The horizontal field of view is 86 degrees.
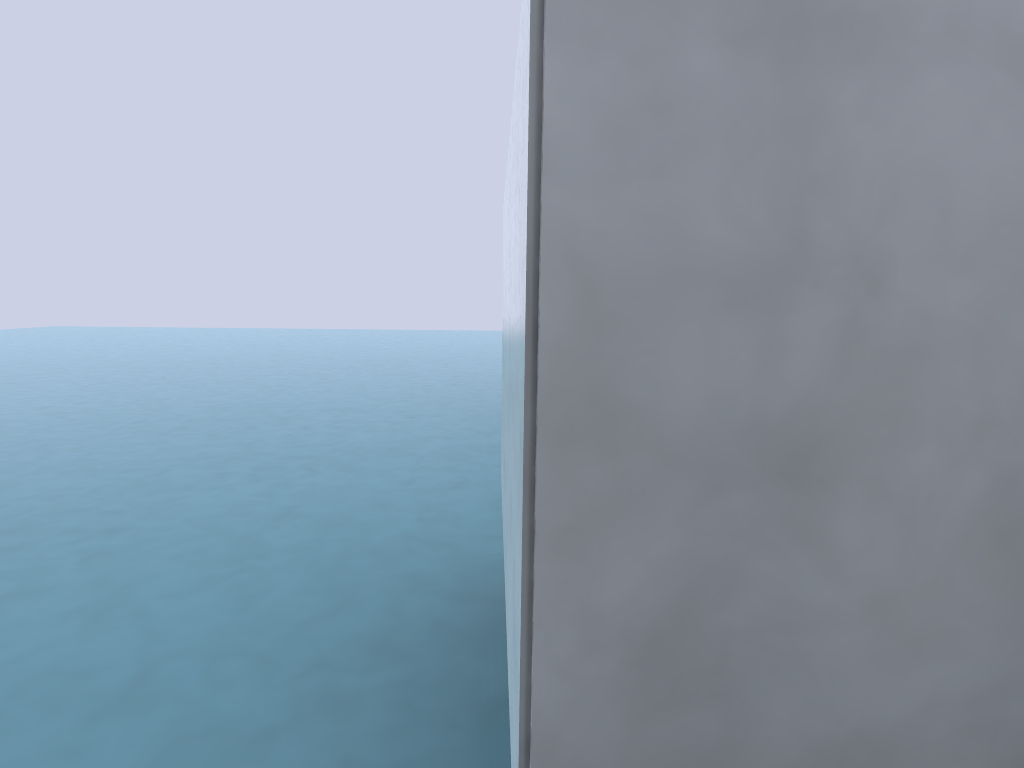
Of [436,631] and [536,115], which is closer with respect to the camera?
[536,115]

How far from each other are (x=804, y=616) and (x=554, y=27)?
48.86 inches

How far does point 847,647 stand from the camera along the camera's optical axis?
3.793 ft

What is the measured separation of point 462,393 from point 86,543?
9.62 m

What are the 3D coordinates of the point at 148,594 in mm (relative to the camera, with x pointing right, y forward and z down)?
(-3058, 4616, 1771)

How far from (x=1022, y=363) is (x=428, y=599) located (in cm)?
431.9

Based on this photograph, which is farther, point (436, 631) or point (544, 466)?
point (436, 631)

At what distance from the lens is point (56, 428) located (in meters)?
10.27

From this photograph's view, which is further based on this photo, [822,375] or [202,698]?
[202,698]

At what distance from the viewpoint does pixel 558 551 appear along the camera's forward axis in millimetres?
1103

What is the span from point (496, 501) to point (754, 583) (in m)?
5.84

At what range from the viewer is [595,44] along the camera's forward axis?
3.152 ft

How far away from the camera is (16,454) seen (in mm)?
8581

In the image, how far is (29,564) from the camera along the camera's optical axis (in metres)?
5.10

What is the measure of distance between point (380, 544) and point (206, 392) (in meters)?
10.99

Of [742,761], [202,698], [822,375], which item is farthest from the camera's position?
[202,698]

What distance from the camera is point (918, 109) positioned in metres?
0.99

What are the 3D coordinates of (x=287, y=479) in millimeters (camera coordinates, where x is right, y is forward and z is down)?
(-3093, 7561, 1316)

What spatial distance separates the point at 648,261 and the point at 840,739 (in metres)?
1.11

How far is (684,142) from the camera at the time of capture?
0.99m

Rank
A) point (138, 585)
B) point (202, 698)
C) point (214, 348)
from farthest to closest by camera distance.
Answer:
1. point (214, 348)
2. point (138, 585)
3. point (202, 698)

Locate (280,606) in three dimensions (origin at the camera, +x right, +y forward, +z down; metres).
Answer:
(-1.882, 4.461, 1.809)

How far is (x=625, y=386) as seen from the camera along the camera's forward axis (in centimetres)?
105.6
